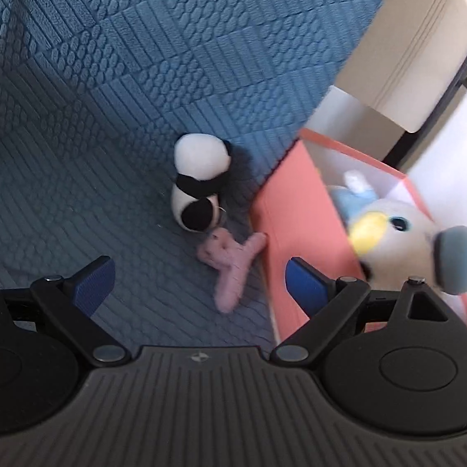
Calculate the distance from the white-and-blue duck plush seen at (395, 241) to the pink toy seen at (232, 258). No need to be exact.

163 mm or so.

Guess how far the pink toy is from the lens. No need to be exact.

Maybe 316 mm.

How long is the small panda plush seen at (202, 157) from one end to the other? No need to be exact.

Best guess, 104 mm.

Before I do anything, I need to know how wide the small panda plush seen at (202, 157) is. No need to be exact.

52 mm or so.

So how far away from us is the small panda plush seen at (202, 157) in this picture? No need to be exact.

The camera is 323 mm from the small panda plush seen at (202, 157).

